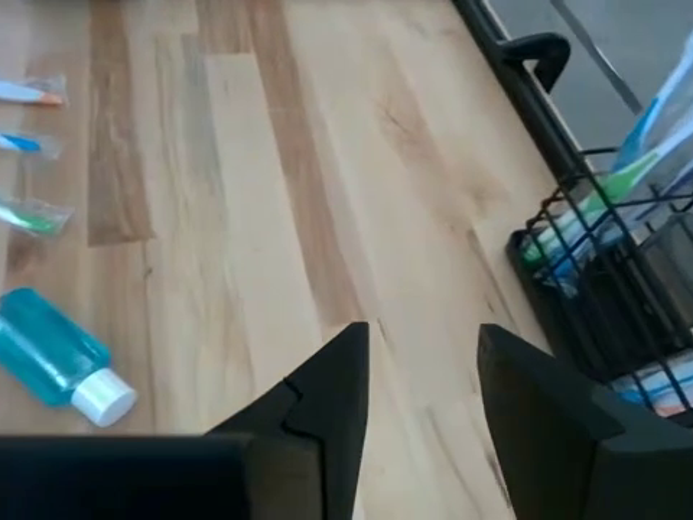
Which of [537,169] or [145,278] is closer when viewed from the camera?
[145,278]

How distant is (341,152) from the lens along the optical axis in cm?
37.5

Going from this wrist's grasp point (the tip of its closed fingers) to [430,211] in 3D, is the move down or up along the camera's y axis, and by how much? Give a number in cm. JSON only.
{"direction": "up", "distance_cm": 5.6}

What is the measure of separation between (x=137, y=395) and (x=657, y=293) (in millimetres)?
317

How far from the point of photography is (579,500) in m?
0.06

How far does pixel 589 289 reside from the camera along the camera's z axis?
0.31 m

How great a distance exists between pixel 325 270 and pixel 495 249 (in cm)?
12.9

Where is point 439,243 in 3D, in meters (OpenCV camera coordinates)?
(0.069, -0.012, 0.341)

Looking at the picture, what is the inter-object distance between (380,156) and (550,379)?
32.1 cm

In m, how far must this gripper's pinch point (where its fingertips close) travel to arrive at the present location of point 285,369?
0.19

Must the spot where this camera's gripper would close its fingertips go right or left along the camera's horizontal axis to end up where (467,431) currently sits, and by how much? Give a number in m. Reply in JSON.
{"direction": "right", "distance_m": 0.053}

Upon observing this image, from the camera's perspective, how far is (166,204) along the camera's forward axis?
1.084 ft

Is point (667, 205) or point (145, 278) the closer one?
point (667, 205)

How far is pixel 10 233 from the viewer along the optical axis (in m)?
0.30

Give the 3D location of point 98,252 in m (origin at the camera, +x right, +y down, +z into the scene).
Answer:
(-0.155, -0.005, 0.306)

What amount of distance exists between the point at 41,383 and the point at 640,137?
13.04 inches

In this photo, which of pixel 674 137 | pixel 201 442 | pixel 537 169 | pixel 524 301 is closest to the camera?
pixel 201 442

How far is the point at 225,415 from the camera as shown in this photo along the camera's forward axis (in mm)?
264

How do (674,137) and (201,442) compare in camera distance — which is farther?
(674,137)

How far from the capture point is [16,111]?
35.6cm

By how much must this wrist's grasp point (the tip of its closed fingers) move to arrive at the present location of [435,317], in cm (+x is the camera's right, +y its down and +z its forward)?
(4.1, 1.9, 20.1)

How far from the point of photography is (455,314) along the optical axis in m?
0.31

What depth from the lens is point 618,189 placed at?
0.24 metres

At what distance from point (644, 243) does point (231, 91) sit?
0.33 m

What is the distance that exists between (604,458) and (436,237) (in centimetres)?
29.5

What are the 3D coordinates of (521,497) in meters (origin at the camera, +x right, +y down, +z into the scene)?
(0.030, 0.041, 0.078)

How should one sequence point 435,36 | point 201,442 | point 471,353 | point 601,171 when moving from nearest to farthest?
point 201,442
point 601,171
point 471,353
point 435,36
